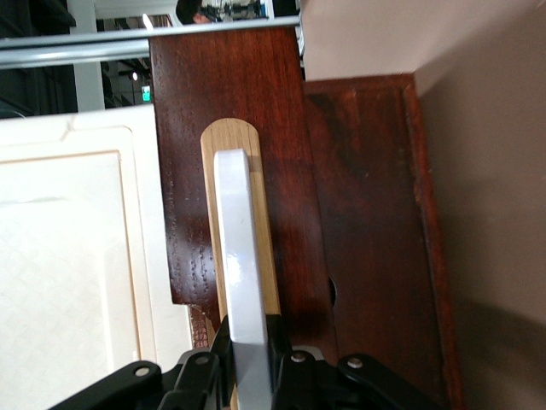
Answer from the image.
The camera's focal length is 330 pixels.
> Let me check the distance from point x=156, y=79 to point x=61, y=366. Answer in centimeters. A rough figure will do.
23 centimeters.
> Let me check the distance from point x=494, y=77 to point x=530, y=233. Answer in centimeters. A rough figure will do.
9 centimeters.
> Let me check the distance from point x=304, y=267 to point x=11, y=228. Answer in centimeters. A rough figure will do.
23 centimeters.
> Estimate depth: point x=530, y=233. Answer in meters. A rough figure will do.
0.17 meters.
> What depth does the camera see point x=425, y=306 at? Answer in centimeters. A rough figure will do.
26 centimeters.
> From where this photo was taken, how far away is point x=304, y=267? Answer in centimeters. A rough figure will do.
17 centimeters.
